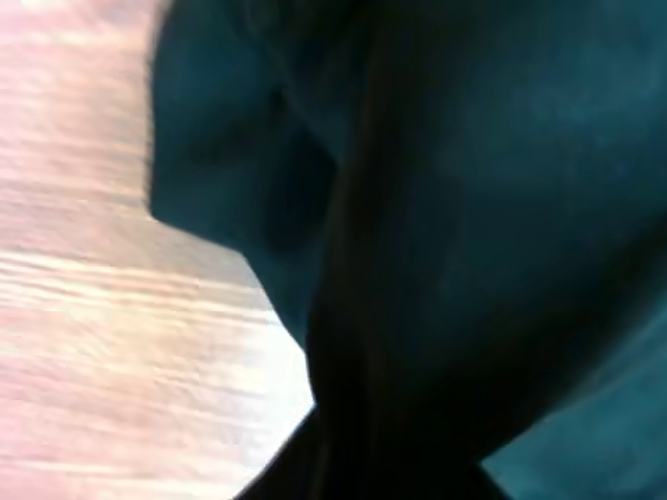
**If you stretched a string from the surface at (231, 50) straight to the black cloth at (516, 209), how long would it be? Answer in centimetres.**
approx. 13.9 cm

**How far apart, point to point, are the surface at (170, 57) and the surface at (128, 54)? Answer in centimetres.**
approx. 1.8 cm

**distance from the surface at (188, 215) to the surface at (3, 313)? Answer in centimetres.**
approx. 13.7 cm

